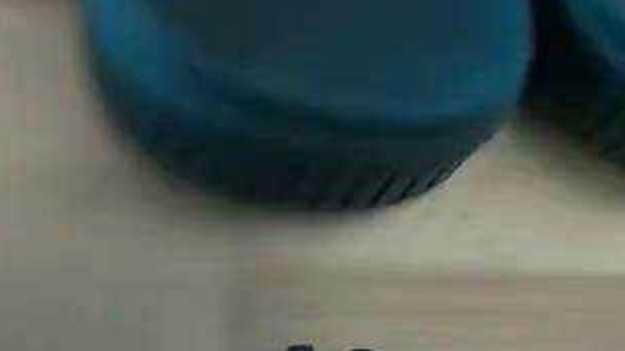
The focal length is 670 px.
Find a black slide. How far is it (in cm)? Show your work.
Pixel: (313, 33)
Endpoints: (92, 53), (530, 53)
Span in the image = 530 - 92 = 438 px
Physical span ≈ 7.1 cm
Depth = focal length · physical span / span in the image = 670 · 7.1 / 438 = 10.9 cm
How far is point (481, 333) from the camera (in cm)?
12.3
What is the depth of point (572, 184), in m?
0.140
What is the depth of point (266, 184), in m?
0.108
